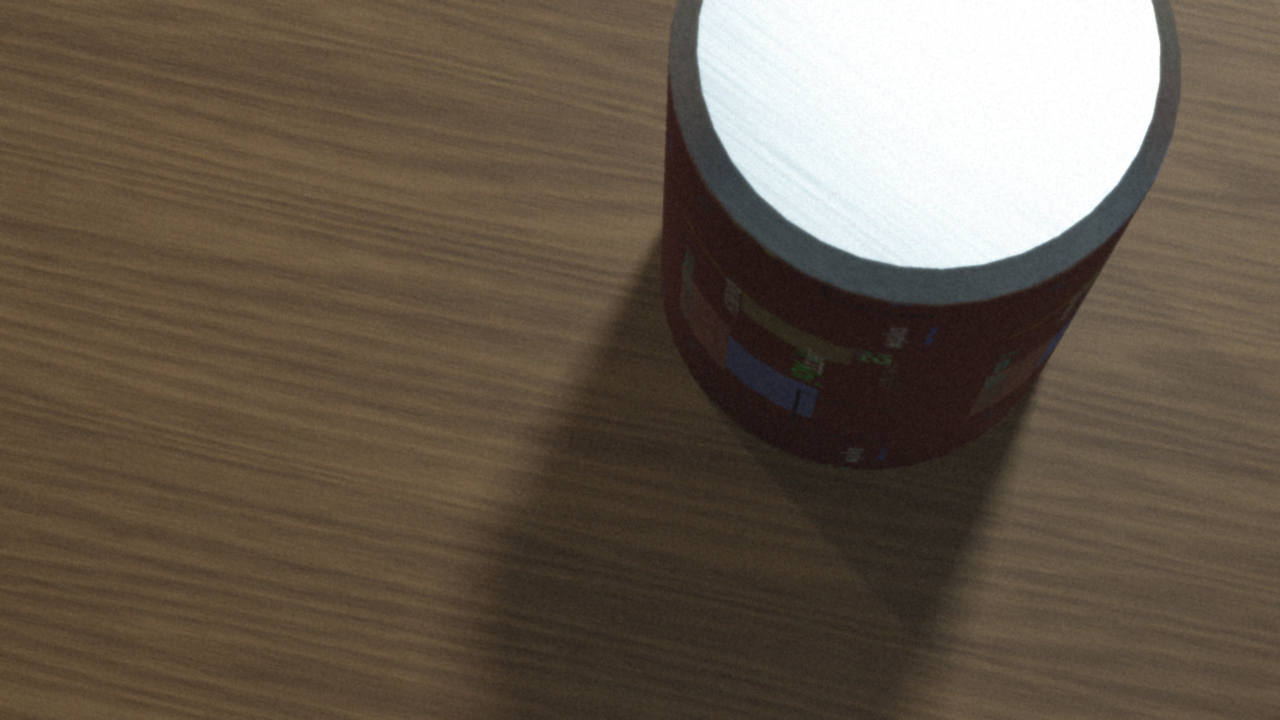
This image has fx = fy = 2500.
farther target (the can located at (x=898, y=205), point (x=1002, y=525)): point (x=1002, y=525)
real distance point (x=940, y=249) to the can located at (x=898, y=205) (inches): 0.3
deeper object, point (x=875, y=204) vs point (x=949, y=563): point (x=949, y=563)
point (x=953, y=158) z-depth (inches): 13.9
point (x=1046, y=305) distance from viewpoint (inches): 14.5
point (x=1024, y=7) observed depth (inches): 14.1
